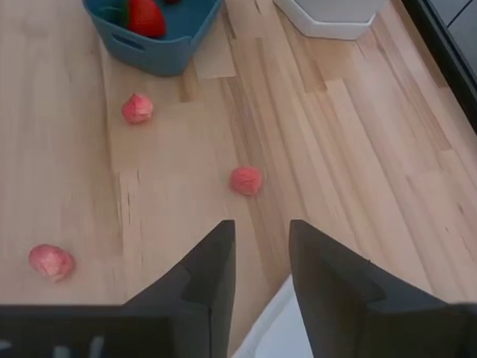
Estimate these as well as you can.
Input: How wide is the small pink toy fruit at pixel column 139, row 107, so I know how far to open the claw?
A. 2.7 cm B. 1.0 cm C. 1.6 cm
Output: A
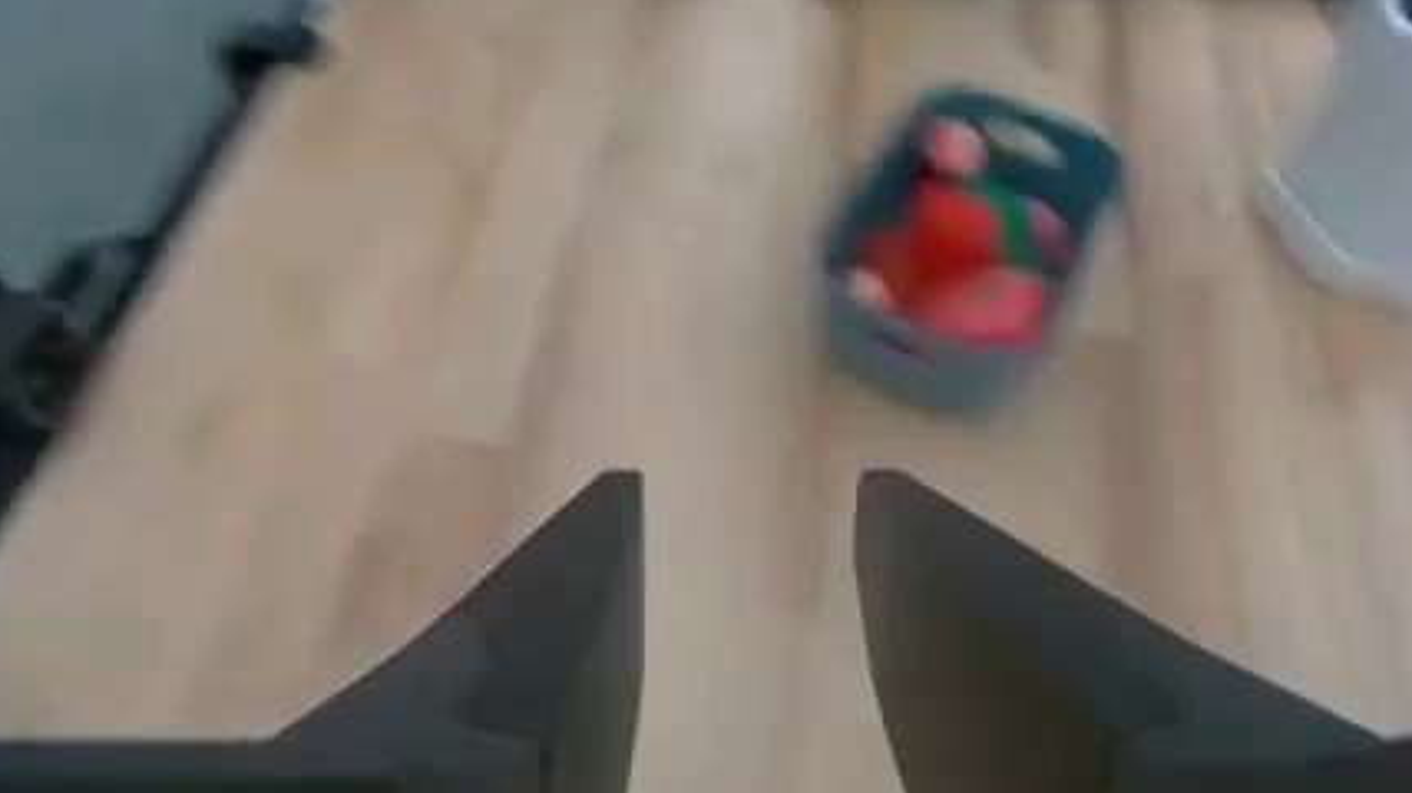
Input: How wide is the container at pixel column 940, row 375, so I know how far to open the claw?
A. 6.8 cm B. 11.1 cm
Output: B
